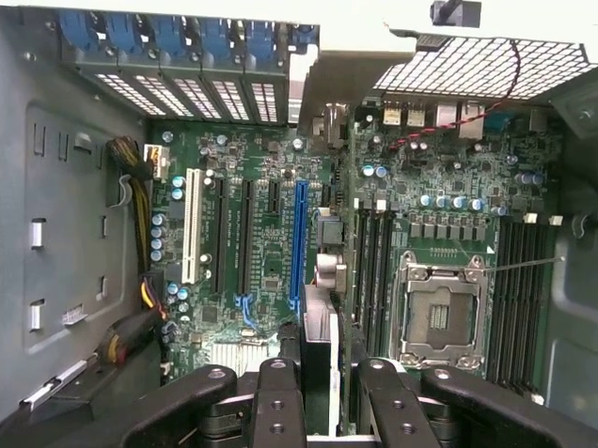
### Depth estimate for pixel (214, 33), please. [meters] Format: JSON
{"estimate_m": 0.162}

### Depth estimate for pixel (52, 256), please. [meters] Format: JSON
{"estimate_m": 0.179}

### Depth estimate for pixel (15, 331), please. [meters] Format: JSON
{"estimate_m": 0.156}

